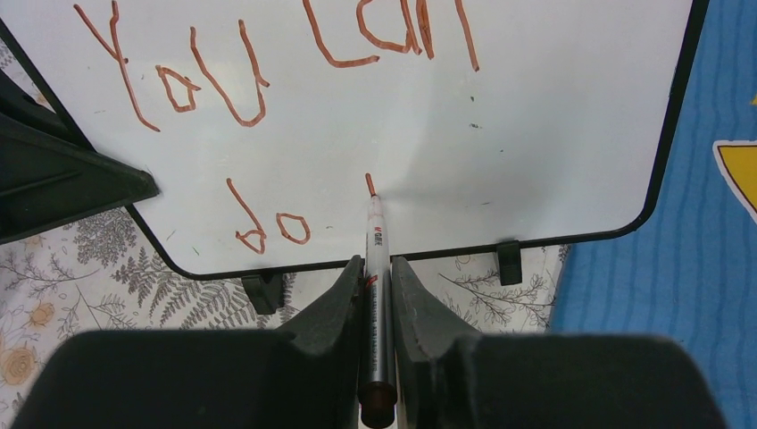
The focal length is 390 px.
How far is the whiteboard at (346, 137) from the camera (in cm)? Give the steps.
True size ≈ 29.3 cm
Edge pixels: (87, 137), (659, 137)
Size in pixels = 659 - 87 = 572 px
Distance from the camera = focal length * true size / size in pixels = 390 * 29.3 / 572 = 20.0 cm
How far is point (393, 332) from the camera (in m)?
0.11
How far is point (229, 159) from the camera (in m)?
0.21
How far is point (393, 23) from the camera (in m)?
0.16
